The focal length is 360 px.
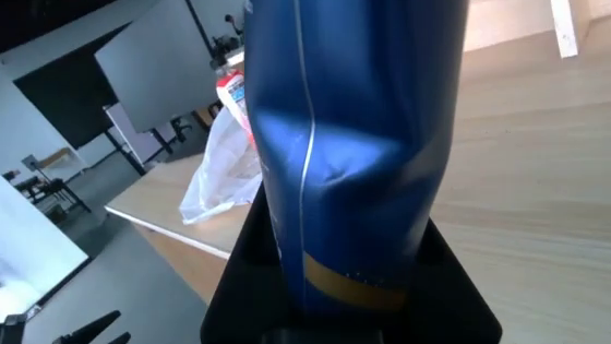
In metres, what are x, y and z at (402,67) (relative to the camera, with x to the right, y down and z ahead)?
(0.012, -0.013, 0.045)

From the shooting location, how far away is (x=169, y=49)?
991 mm

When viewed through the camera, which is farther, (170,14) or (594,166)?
(170,14)

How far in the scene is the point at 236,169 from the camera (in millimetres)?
709

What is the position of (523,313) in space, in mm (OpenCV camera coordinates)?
(145, 95, 236)

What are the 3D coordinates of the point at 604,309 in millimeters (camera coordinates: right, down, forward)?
(182, 83, 214)

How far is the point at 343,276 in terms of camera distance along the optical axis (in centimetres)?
6.1

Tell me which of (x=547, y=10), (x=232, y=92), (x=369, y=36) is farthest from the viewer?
(x=232, y=92)

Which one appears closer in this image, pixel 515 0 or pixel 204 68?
pixel 515 0

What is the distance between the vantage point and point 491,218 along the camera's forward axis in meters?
0.306

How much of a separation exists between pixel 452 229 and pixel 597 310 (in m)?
0.119

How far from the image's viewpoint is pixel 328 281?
62 millimetres

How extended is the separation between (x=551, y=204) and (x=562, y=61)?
0.244m

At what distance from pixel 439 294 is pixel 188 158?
3.477 ft

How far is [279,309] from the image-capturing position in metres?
0.070

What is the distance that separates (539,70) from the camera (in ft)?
1.445

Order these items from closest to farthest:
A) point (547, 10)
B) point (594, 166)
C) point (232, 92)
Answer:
point (594, 166) < point (547, 10) < point (232, 92)

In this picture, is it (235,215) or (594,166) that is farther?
(235,215)

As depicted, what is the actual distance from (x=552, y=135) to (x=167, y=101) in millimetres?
1067

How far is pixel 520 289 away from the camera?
0.248m

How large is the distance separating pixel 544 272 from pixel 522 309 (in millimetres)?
33

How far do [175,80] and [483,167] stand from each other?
3.062 ft

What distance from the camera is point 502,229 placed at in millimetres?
293
